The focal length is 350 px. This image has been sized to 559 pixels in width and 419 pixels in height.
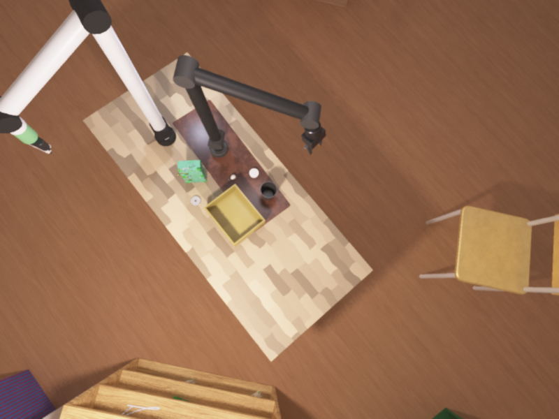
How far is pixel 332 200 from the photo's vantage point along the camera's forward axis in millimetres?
2446

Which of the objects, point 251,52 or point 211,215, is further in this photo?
point 251,52

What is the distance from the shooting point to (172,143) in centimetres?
158.3

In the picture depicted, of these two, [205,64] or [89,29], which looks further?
[205,64]

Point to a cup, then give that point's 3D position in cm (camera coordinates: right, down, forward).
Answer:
(268,190), at (-4.9, -8.7, 157.2)

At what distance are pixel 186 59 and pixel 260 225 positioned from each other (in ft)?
2.463

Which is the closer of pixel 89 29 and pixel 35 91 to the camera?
pixel 89 29

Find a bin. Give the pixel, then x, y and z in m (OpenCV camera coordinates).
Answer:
(235, 215), at (-0.196, 0.026, 1.538)

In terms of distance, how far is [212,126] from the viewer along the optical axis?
132.9 centimetres

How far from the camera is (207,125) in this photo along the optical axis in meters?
1.304

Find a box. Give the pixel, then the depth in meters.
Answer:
(191, 171), 1.405 meters

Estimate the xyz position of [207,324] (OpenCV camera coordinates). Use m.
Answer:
(-0.456, 0.732, 2.219)

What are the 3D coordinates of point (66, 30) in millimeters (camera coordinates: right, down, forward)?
(-520, -437, 849)

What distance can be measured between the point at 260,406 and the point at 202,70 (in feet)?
5.589

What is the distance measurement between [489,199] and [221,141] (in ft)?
6.803

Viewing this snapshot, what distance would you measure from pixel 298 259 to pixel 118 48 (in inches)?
40.01

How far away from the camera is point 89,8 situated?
2.678 ft

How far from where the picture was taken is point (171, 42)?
8.551 feet

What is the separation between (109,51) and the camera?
96.0 centimetres

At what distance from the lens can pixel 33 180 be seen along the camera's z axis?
2326 mm
